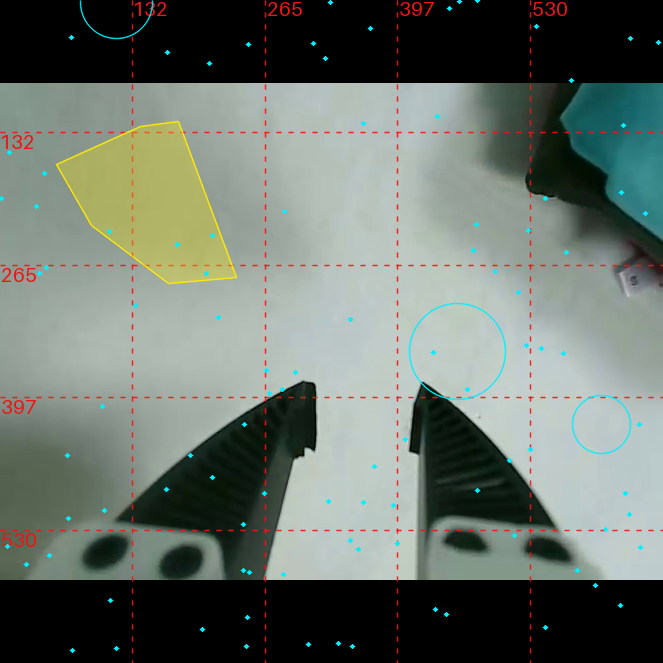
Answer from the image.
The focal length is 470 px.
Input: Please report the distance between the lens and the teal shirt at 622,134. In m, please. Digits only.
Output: 0.142
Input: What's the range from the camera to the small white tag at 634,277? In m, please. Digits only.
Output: 0.208
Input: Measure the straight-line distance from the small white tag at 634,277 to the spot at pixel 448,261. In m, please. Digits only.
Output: 0.087
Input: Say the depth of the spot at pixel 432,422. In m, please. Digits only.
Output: 0.114
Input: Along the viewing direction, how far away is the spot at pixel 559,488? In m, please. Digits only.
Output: 0.215
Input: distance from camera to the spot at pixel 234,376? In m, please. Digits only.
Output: 0.184
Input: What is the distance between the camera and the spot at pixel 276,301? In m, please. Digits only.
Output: 0.184
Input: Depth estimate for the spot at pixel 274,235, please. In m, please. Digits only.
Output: 0.181
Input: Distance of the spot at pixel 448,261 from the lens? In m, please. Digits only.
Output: 0.194
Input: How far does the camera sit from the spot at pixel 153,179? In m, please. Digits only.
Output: 0.171
